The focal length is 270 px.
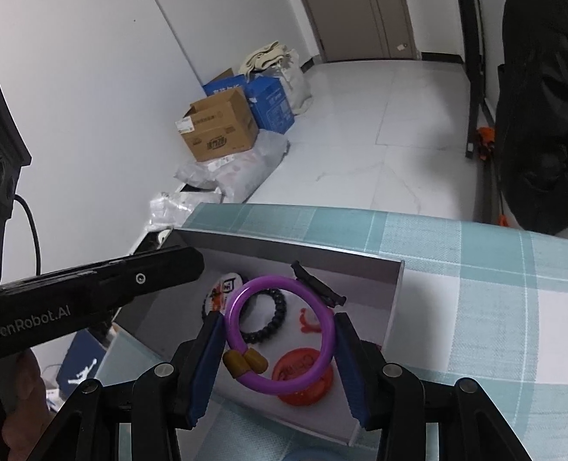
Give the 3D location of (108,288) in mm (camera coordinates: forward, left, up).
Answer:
(78, 62, -19)

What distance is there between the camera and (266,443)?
0.437ft

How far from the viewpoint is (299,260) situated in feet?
0.564

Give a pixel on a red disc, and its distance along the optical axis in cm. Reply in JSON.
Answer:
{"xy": [297, 366], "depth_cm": 15.8}

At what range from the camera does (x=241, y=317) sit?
20.2 centimetres

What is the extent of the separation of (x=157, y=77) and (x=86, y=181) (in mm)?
507

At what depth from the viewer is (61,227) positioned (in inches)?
25.90

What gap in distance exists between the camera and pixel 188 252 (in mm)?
134

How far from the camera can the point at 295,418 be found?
13.7cm

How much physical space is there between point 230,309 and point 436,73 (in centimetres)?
202.9

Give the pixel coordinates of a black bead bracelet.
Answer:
(266,317)

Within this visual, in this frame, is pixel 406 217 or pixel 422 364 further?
pixel 406 217

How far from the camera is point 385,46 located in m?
1.701

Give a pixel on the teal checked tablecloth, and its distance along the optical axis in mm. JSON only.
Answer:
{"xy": [487, 295], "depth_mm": 150}

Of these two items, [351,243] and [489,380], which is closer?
[489,380]

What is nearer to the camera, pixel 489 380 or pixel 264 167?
pixel 489 380

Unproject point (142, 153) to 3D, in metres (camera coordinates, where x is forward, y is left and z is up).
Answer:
(0.902, 0.547, 0.309)

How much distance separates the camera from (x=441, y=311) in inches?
6.24

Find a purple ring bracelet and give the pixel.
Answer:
[278, 339]

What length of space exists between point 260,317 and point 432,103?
4.696ft

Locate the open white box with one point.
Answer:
(395, 295)

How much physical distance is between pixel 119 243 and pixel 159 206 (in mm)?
216
